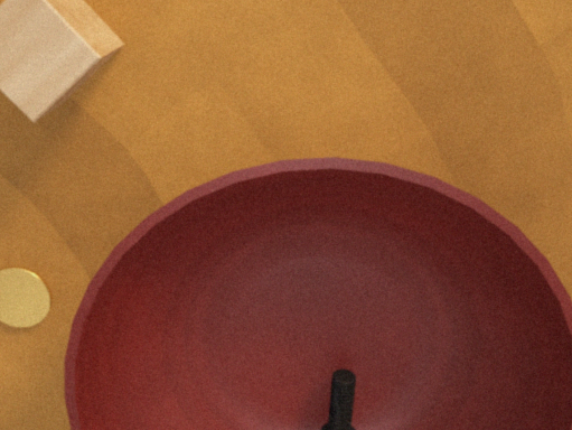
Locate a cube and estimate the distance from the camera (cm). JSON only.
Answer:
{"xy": [40, 45], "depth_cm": 17.8}

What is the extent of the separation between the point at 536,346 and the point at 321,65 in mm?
104

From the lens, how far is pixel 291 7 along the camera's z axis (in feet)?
0.652

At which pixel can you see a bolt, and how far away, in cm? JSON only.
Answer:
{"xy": [339, 419], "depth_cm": 23.3}

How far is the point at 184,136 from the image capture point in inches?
8.41

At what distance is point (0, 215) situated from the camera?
0.225 metres

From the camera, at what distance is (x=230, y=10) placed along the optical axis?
19.9 centimetres

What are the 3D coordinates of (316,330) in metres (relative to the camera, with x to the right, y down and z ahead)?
(0.010, 0.038, 0.233)

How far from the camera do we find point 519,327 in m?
0.211

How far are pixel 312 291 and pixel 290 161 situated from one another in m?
0.065

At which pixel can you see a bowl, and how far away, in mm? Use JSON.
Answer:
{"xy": [311, 299], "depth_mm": 229}

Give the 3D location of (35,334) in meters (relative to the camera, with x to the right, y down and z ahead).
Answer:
(-0.086, 0.041, 0.241)

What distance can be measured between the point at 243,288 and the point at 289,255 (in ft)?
0.062

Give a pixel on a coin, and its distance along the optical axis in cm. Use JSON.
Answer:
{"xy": [18, 296], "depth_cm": 23.3}

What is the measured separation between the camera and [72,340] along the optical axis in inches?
7.73

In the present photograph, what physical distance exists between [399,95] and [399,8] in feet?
0.083

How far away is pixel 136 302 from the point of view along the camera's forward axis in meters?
0.212

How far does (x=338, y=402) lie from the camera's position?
23.1 centimetres
